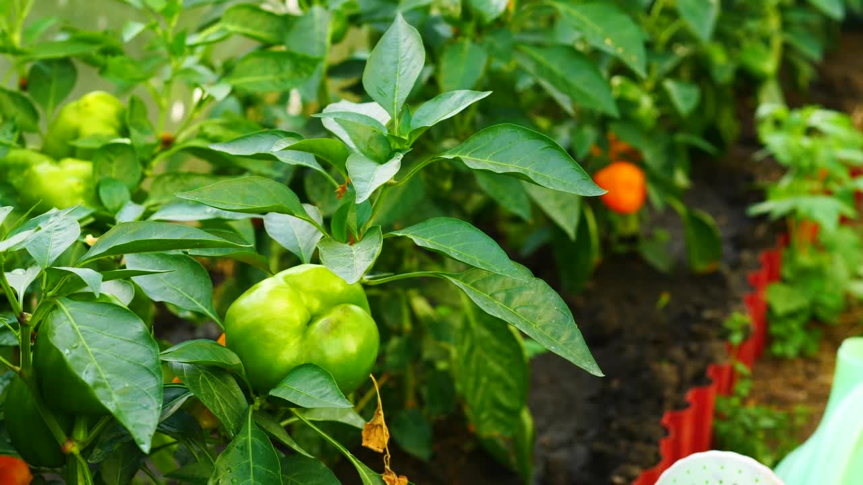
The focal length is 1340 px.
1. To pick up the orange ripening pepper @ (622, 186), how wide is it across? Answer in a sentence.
The real width of the orange ripening pepper @ (622, 186) is roughly 64mm.
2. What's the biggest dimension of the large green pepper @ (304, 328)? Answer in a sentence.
At full length, the large green pepper @ (304, 328) measures close to 83mm.
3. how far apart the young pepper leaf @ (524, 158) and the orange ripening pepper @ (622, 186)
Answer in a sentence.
A straight line from the young pepper leaf @ (524, 158) to the orange ripening pepper @ (622, 186) would be 863mm long.
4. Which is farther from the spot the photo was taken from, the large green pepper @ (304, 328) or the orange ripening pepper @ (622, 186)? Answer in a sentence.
As for the large green pepper @ (304, 328) and the orange ripening pepper @ (622, 186), the farther away is the orange ripening pepper.
